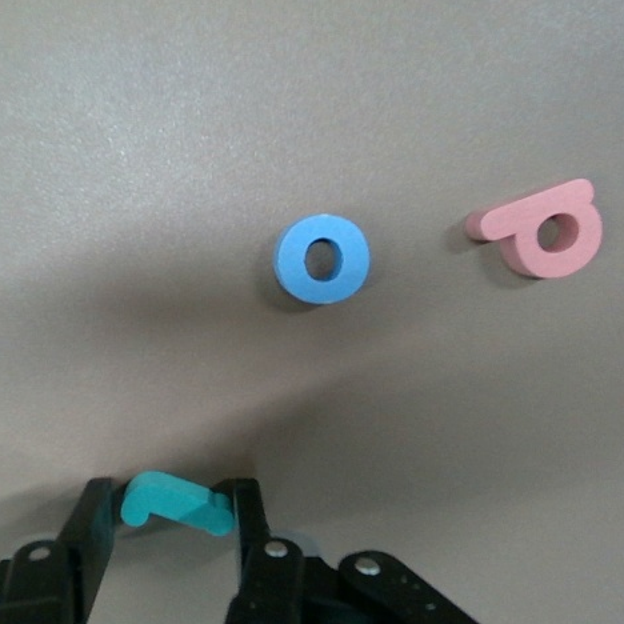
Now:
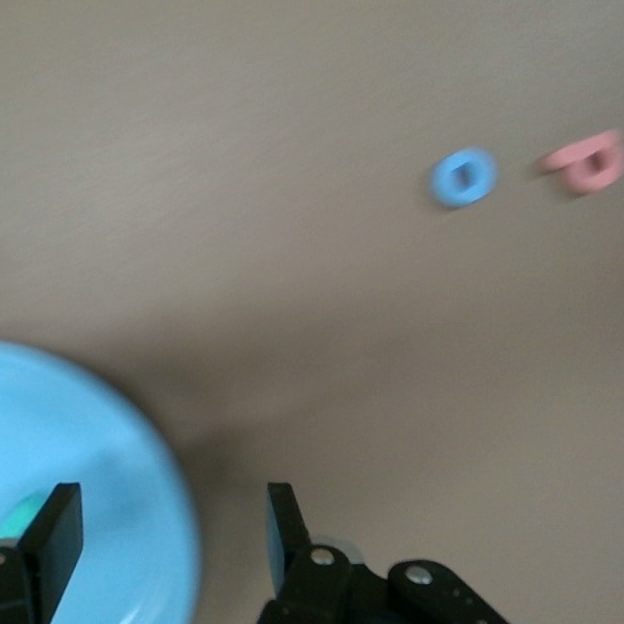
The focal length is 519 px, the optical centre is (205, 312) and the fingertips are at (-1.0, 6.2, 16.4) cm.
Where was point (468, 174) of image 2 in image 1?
[328, 256]
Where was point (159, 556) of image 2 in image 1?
out of view
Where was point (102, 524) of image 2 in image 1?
out of view
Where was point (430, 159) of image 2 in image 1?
[268, 227]
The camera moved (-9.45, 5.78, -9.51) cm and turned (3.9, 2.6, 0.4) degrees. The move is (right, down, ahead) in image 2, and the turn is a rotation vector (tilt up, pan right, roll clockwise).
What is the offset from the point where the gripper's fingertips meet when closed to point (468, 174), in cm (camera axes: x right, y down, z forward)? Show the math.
In image 1: (328, 256)
Lens distortion: small
Without the rotation = (328, 256) rotated by (-3.9, -2.6, -0.4) degrees = (303, 291)
Disparity in x = 303 - 468 = -165 px
Pixels from centre = 303 - 205 = 98 px
Depth = (focal length · move right - pixels from centre · move ahead) / disparity = (519 · (-9.45) - 98 · (-9.51)) / (-165) = (-4904.55 - (-931.98)) / (-165) = -3972.57 / (-165) = 24.1 cm
Right of the camera = (x - centre x) · depth / focal length = (468 - 205) · 24.1 / 519 = 12.2 cm
Down from the camera = (y - centre y) · depth / focal length = (174 - 312) · 24.1 / 519 = -6.4 cm
From the fingertips = (right, down, depth) - fingertips = (12.2, -6.4, 24.1) - (-1.0, 6.2, 16.4) = (13.2, -12.6, 7.7) cm
Would closing now pinch that exact spot? no
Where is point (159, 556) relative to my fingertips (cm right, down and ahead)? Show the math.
In image 1: out of view, so can't triangulate
Depth ≈ 23.0 cm
Right of the camera = (x - centre x) · depth / focal length = (159 - 205) · 23.0 / 519 = -2.0 cm
Down from the camera = (y - centre y) · depth / focal length = (556 - 312) · 23.0 / 519 = 10.8 cm
From the fingertips = (right, down, depth) - fingertips = (-2.0, 10.8, 23.0) - (-1.0, 6.2, 16.4) = (-1.0, 4.6, 6.6) cm
Would closing now pinch that exact spot? no
